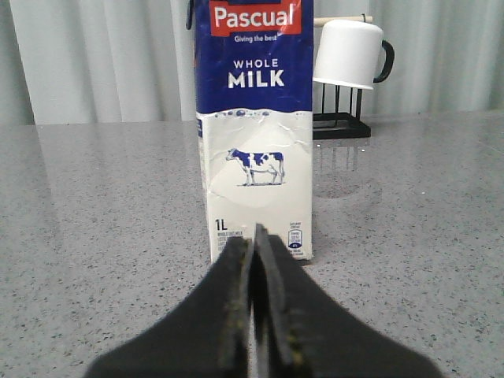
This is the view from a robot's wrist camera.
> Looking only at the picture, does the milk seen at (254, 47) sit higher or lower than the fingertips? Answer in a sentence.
In the picture, the milk seen at (254, 47) appears higher than the fingertips.
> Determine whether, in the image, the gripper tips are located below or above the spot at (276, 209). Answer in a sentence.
The gripper tips appear below the spot at (276, 209) in the image.
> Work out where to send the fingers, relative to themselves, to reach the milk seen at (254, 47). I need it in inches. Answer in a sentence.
Relative to the gripper's fingertips, the milk is positioned 0.2 in right, 2.4 in up and 6.0 in forward.
